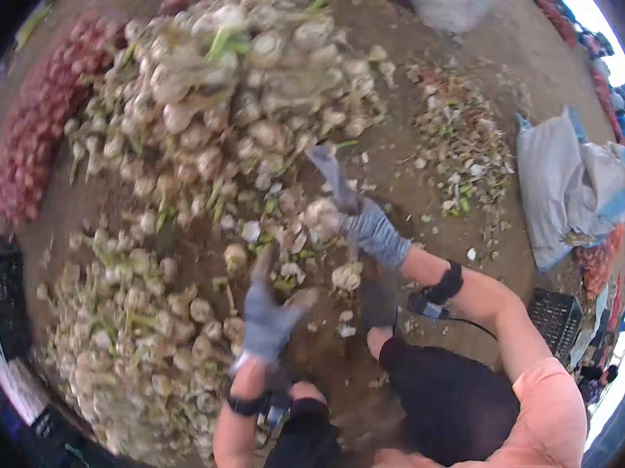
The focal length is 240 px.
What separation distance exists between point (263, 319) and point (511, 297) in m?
0.364

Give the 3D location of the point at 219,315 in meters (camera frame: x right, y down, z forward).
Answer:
(-0.206, 0.179, 0.478)

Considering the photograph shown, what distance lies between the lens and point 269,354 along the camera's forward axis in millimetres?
275

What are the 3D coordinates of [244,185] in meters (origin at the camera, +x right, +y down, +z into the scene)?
(-0.139, -0.098, 0.469)

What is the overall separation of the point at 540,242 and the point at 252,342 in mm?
923

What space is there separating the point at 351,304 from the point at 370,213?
275 millimetres

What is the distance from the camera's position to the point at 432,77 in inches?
18.87

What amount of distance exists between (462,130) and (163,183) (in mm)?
710

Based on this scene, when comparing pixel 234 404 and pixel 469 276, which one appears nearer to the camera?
pixel 234 404

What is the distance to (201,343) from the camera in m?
0.417

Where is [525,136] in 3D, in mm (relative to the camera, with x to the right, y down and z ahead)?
(745, -349, 535)

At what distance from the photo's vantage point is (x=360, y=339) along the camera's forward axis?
520 millimetres

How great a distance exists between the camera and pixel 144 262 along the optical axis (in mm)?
426

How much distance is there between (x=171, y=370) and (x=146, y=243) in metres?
0.311

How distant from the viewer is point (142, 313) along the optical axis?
1.251ft

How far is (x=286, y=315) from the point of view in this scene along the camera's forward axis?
29.1 centimetres

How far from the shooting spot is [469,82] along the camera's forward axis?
0.488m

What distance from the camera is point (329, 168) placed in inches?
12.30

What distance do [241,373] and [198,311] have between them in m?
0.230
